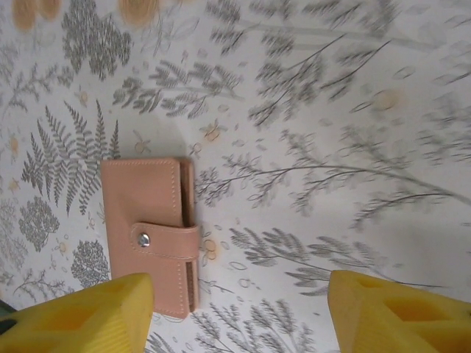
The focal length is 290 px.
Operator: Would a straight-line move of 160mm from the gripper's fingertips be too short to reach the strap near [175, 243]?
Robot: No
Operator: which way to slide the small reddish-brown leather-like card holder near [152, 233] so it lines up with the gripper, left or right in the photo?
Robot: Right
Operator: If the gripper moves 40mm forward, will its fingertips overshoot the small reddish-brown leather-like card holder near [152, 233]?
Robot: No
